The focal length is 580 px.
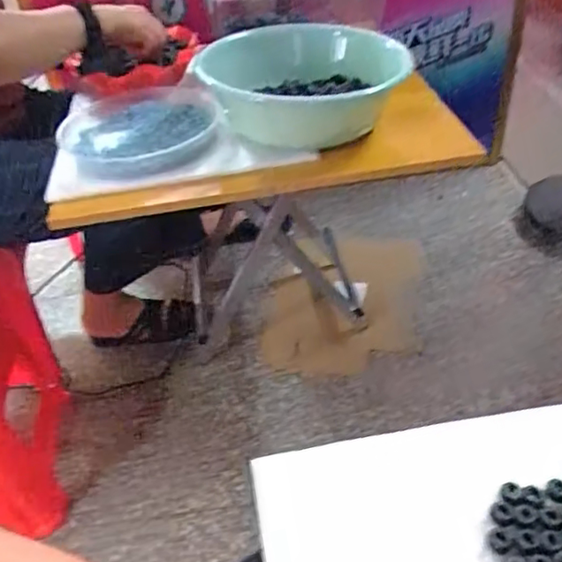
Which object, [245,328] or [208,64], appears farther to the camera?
[245,328]

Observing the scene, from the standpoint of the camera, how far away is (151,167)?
840 millimetres

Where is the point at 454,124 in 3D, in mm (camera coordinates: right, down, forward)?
(380, -344, 1261)

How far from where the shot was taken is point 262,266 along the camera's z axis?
1458 mm

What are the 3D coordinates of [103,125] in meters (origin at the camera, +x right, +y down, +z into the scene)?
(-0.304, -0.266, 0.988)

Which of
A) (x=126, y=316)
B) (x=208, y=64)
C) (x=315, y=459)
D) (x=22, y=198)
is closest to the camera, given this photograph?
(x=315, y=459)

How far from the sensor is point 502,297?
4.503ft

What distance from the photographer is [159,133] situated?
37.41 inches

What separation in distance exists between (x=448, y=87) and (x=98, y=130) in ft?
3.892

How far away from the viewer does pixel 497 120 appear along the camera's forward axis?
1.856 meters

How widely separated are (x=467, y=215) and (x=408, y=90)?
646 mm

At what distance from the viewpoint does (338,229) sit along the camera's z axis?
1.675 metres

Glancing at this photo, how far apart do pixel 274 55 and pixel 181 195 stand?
39.1 cm

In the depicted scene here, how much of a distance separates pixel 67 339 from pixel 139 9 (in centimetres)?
75.2

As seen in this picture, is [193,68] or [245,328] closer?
[193,68]

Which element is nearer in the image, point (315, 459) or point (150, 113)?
point (315, 459)

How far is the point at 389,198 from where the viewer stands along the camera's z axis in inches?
65.60

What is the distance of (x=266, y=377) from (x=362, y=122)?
57.9 centimetres

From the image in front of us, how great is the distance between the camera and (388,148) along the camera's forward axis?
1266 millimetres

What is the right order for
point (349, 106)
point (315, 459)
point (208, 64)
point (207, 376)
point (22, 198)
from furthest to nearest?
1. point (207, 376)
2. point (208, 64)
3. point (22, 198)
4. point (349, 106)
5. point (315, 459)

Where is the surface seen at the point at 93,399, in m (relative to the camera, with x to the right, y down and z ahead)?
(-0.395, 0.250, 1.210)

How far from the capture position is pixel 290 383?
118.4 centimetres

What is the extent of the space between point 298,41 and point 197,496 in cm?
82.1
